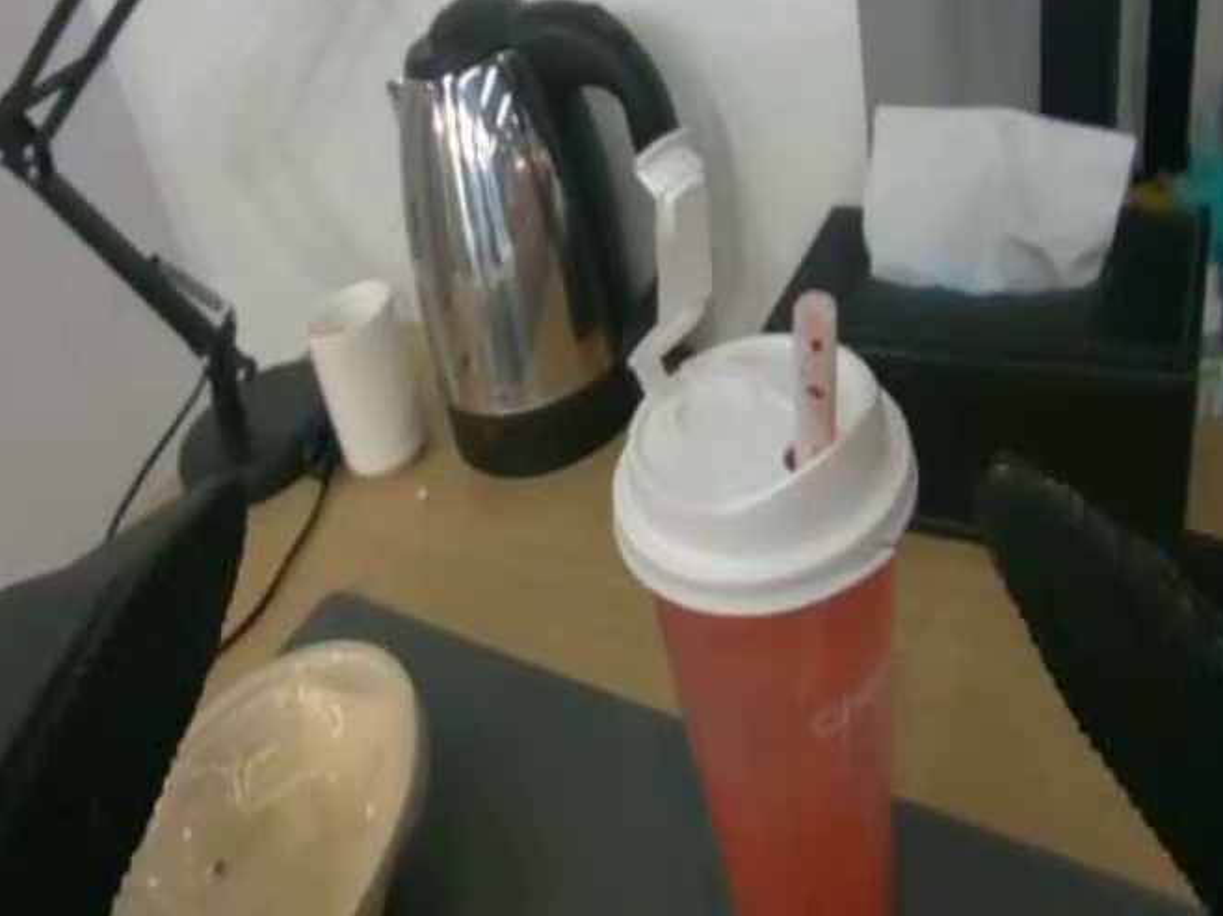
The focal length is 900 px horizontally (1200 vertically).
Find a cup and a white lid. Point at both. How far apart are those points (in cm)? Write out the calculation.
Cup: at (357, 337), depth ≈ 65.2 cm
White lid: at (729, 532), depth ≈ 24.6 cm
Difference across the image ≈ 19.2 cm
Depth difference = 65.2 - 24.6 = 40.6 cm
Total distance = √(difference across the image² + depth difference²) = √(19.2² + 40.6²) = 44.9 cm
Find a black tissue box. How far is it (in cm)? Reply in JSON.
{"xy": [1075, 379], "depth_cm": 42.1}
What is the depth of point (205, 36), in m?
0.92
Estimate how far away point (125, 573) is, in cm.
9.4
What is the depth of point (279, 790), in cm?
44.5
